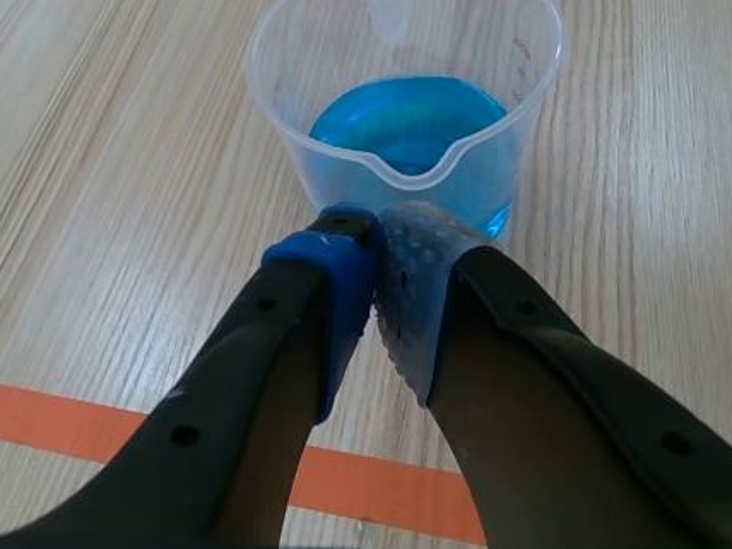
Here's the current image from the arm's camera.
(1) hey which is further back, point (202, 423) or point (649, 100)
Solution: Point (649, 100) is the farther one.
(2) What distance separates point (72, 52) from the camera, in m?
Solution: About 0.351 m from the camera.
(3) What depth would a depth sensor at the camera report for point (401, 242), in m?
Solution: Point (401, 242) sits about 0.117 m away.
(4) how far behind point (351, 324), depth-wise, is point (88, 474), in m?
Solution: 0.115 m farther.
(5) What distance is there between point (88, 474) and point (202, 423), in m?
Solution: It's about 0.189 m.
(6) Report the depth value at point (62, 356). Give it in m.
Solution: I'd estimate 0.256 m.
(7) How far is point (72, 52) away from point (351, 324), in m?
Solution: About 0.312 m apart.
